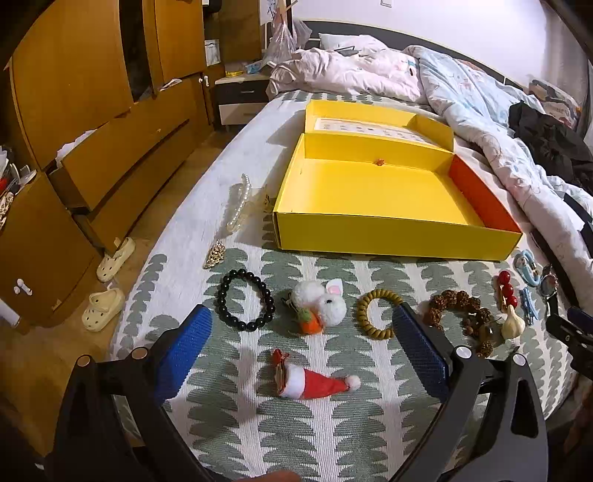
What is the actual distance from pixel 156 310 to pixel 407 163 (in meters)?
0.49

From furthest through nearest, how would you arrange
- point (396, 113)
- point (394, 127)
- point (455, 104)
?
point (455, 104) > point (396, 113) > point (394, 127)

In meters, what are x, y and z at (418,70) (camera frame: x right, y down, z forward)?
(0.629, -0.892, 0.817)

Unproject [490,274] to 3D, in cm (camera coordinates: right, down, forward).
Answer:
(26.1, 4.4, 22.6)

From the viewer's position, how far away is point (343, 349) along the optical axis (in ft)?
0.65

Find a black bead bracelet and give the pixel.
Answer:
(245, 299)

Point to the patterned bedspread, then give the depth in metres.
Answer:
(334, 426), 0.143 metres

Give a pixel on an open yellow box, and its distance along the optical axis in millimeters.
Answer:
(374, 193), 344 millimeters

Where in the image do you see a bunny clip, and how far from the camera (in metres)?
(326,302), 0.193 metres

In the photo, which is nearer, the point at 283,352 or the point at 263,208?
the point at 283,352

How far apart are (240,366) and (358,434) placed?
0.400 ft

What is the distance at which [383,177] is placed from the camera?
38.2cm

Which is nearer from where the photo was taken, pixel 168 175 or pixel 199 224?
pixel 199 224

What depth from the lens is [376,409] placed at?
0.502ft

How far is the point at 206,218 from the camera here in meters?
0.32

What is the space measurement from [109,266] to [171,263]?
0.77 m

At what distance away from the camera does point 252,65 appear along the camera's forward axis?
1.31 m

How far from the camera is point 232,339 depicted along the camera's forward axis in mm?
197

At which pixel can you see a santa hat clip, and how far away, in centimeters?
[315, 382], 15.5 centimeters

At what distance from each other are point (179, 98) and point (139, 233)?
0.68 meters

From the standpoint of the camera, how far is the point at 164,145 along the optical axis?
902 mm

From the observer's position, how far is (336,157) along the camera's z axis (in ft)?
1.41
